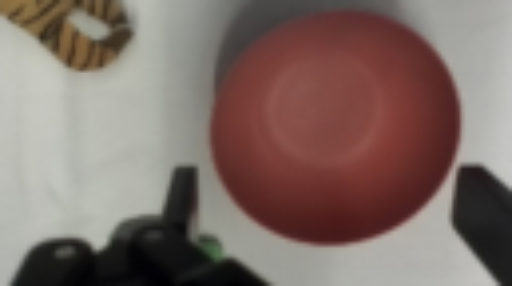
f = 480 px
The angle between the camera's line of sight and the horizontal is 70 degrees.
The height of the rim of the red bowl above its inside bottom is 0.049 m.
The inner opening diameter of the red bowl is 0.165 m.
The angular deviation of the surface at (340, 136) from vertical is 88 degrees.
